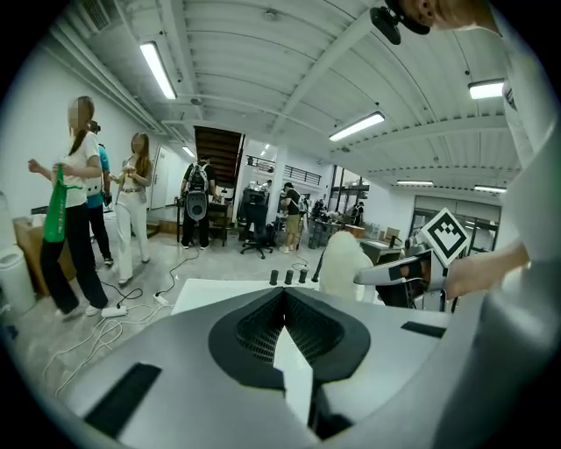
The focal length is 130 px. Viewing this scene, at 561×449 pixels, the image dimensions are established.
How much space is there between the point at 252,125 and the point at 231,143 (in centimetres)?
92.5

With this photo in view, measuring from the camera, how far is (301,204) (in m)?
2.760

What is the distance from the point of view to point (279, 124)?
2353 mm

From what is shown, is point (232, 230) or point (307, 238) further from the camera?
point (307, 238)

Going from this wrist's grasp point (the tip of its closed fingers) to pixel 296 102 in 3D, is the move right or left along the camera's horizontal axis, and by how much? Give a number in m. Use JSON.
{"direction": "right", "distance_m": 0.218}

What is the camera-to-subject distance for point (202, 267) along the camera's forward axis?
1625 millimetres

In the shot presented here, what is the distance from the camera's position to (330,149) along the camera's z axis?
339.4 centimetres

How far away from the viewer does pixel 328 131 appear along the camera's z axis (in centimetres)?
251.2

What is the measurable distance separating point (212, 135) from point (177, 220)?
2388 millimetres

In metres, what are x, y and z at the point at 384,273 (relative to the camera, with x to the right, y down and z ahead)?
(0.149, 0.073, 0.159)

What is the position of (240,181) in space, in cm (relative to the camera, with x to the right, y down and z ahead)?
(-102.8, -104.8, 312.7)

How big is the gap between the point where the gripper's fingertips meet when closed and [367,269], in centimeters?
14.2

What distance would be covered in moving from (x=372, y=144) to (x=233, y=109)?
2.995 meters

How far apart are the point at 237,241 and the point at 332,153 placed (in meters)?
3.572

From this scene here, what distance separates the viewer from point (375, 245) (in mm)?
1440

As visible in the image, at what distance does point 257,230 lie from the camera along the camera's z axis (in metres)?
2.294

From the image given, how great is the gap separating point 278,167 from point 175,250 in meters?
2.776

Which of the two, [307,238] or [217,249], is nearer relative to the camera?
[217,249]

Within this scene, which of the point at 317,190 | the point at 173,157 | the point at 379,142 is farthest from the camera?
the point at 317,190

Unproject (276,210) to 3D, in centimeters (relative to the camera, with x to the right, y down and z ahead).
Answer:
(-13.6, -30.4, 323.3)

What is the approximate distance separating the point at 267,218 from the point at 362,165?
359.6 cm

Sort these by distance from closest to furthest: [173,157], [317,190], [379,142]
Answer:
[379,142], [173,157], [317,190]

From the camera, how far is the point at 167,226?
2.415m

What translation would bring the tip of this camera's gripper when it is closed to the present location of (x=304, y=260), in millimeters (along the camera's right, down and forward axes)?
(446, 690, 2492)

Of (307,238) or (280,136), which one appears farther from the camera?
(307,238)

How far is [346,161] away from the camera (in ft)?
12.337

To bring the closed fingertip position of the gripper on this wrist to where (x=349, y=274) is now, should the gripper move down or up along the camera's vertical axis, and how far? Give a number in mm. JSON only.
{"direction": "down", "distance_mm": 27}
